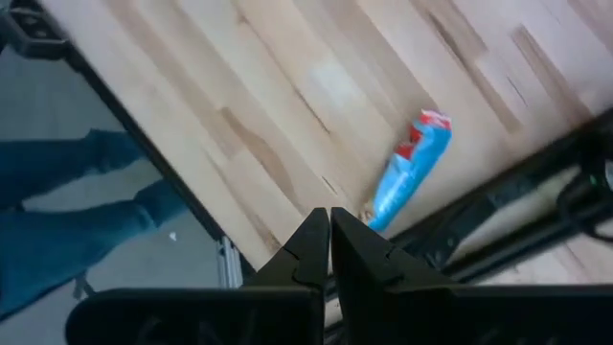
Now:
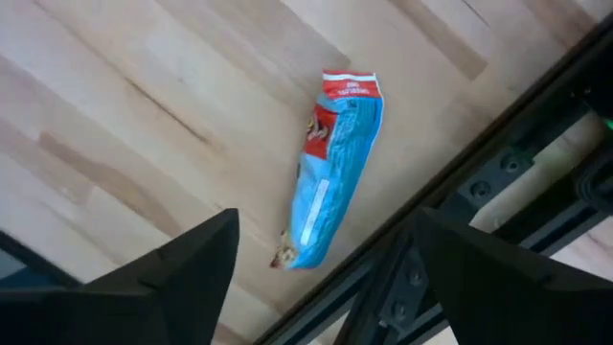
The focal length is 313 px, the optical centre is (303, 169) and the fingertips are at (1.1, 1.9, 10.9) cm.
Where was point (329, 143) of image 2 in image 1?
[413, 151]
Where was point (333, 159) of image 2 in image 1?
[414, 161]
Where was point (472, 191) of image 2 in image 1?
[496, 197]
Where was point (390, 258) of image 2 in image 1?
[428, 238]
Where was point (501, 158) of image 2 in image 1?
[518, 182]
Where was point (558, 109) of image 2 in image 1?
[558, 160]
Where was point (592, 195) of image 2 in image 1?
[570, 215]
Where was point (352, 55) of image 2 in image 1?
[439, 101]
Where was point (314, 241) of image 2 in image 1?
[387, 212]
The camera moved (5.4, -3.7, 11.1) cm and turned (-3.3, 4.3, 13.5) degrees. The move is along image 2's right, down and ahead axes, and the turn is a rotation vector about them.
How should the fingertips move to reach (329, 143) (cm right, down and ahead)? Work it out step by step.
In image 1: (413, 151)
Lens distortion: small
Without the rotation = (413, 151) rotated by (3.3, -4.3, -13.5) degrees = (379, 111)
Disparity in x = 379 - 329 = 50 px
Pixels from centre = 379 - 303 = 76 px
Depth = (focal length * move right - pixels from centre * move ahead) / disparity = (313 * 5.4 - 76 * 11.1) / 50 = (1690.2 - 843.6) / 50 = 846.6 / 50 = 16.9 cm
Right of the camera = (x - centre x) * depth / focal length = (329 - 303) * 16.9 / 313 = 1.4 cm
Down from the camera = (y - centre y) * depth / focal length = (143 - 169) * 16.9 / 313 = -1.4 cm
From the fingertips = (right, down, depth) - fingertips = (1.4, -1.4, 16.9) - (1.1, 1.9, 10.9) = (0.3, -3.3, 6.0) cm
Between the fingers? no
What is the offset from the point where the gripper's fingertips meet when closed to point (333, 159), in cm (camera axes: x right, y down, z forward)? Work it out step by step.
In image 1: (414, 161)
Lens distortion: small
Without the rotation = (414, 161) rotated by (3.3, -4.3, -13.5) degrees = (382, 121)
Disparity in x = 382 - 333 = 49 px
Pixels from centre = 382 - 303 = 79 px
Depth = (focal length * move right - pixels from centre * move ahead) / disparity = (313 * 5.4 - 79 * 11.1) / 49 = (1690.2 - 876.9) / 49 = 813.3 / 49 = 16.6 cm
Right of the camera = (x - centre x) * depth / focal length = (333 - 303) * 16.6 / 313 = 1.6 cm
Down from the camera = (y - centre y) * depth / focal length = (159 - 169) * 16.6 / 313 = -0.5 cm
From the fingertips = (right, down, depth) - fingertips = (1.6, -0.5, 16.6) - (1.1, 1.9, 10.9) = (0.5, -2.4, 5.7) cm
Between the fingers? no
